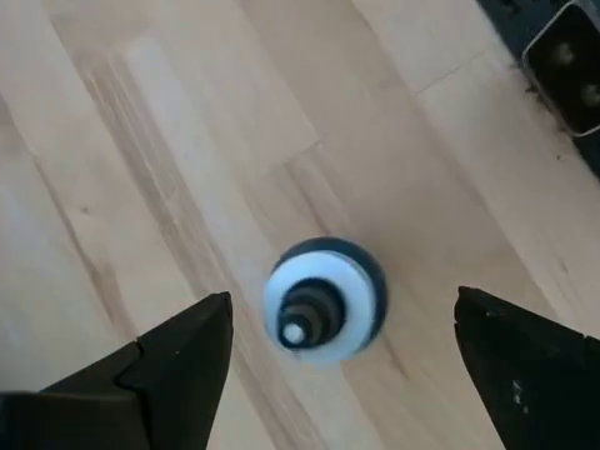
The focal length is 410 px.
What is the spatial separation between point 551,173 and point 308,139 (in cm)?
10.7

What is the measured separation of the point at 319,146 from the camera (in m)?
0.19

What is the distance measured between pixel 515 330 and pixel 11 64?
28.4cm

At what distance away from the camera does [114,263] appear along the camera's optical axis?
21.2 cm

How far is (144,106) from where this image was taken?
0.21 meters

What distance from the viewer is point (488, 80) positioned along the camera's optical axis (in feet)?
0.58

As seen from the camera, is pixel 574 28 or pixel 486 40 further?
pixel 486 40

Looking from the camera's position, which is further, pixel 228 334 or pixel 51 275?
pixel 51 275

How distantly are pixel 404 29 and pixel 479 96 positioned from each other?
0.153 ft

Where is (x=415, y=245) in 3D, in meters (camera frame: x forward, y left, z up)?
(0.180, -0.052, -0.009)

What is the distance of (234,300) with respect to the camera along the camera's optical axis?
19.7 centimetres

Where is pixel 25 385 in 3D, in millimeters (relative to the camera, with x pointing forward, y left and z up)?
(220, 151, -88)

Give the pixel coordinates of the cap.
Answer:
[323,300]

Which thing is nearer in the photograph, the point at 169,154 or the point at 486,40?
the point at 486,40

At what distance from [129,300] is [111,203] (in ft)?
0.17

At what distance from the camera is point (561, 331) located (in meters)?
0.07

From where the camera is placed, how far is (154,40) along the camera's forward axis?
0.705 ft

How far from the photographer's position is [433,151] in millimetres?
180
